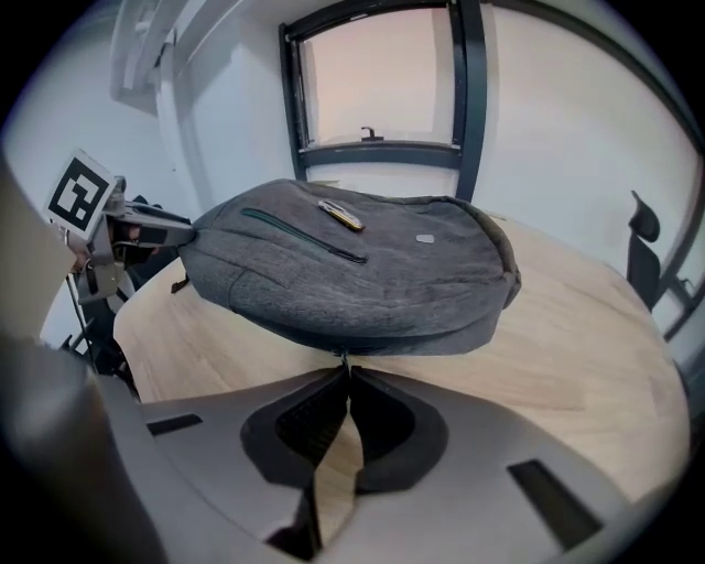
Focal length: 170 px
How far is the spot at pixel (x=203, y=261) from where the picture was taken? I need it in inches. Depth: 5.5 in.
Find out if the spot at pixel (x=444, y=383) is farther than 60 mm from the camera Yep.
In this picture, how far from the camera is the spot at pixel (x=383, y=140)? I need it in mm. It's 648 mm away.
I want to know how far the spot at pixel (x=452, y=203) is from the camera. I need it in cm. Maybe 23.8 cm.
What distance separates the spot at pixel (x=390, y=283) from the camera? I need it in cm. 14.6 cm or so.
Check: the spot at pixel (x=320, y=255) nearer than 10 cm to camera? Nope.
